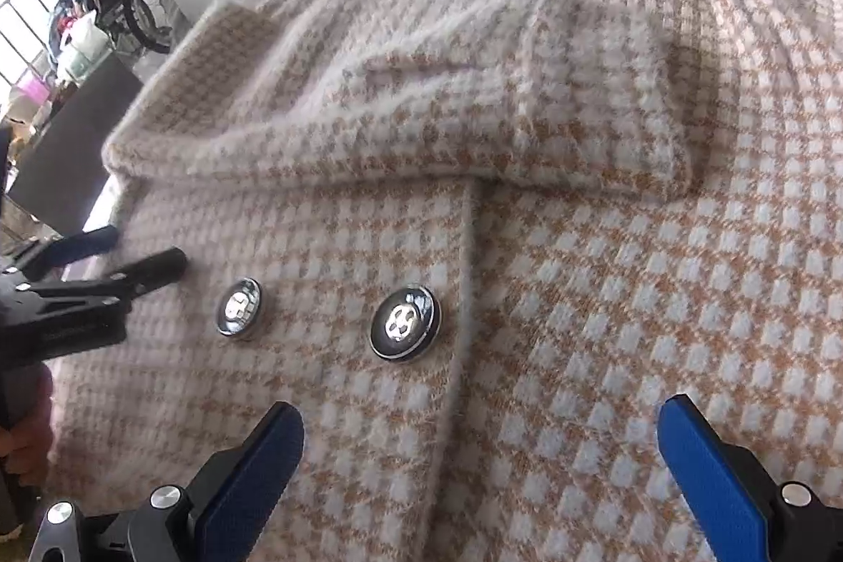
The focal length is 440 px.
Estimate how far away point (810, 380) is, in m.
0.11
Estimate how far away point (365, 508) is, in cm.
13.1
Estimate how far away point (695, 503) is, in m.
0.08
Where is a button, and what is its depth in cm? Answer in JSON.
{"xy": [404, 324], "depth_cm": 14.9}
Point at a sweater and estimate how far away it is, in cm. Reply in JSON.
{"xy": [654, 166], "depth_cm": 15.0}
